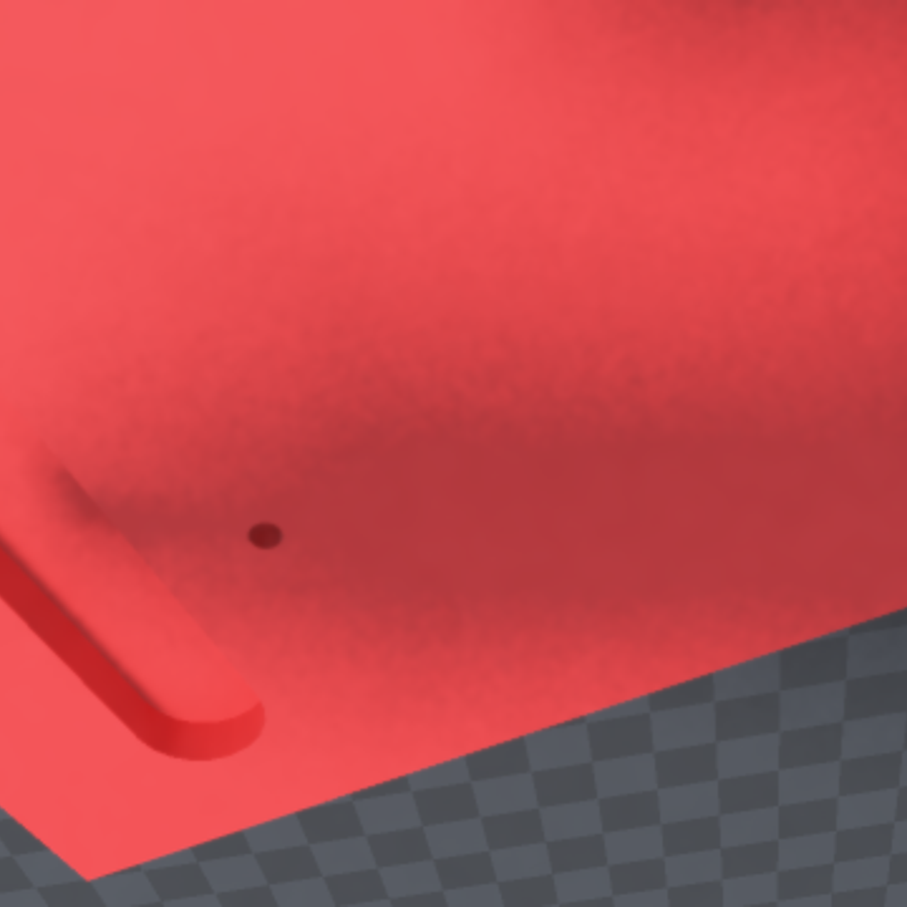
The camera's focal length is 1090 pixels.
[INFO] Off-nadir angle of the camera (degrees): 37 degrees
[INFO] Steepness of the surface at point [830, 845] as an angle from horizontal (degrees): 0 degrees
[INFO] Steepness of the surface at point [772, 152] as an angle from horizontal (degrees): 0 degrees
